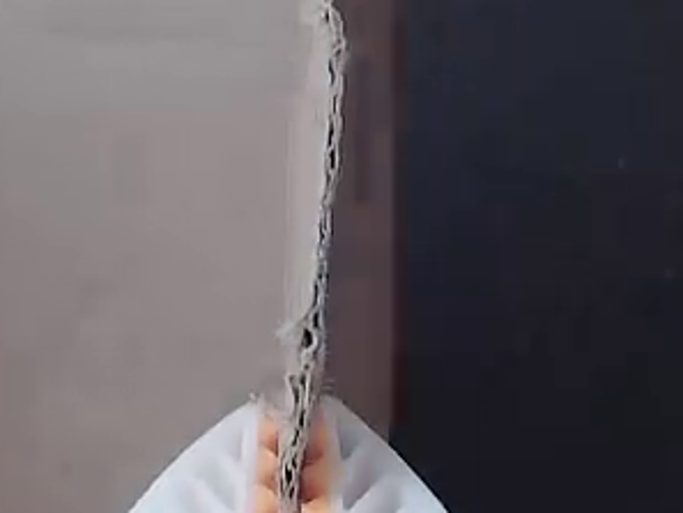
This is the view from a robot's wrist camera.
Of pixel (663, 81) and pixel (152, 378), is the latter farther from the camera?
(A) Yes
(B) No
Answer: B
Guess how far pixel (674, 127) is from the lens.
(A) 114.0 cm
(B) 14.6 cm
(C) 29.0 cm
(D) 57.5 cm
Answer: C
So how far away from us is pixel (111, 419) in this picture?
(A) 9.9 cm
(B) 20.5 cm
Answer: B
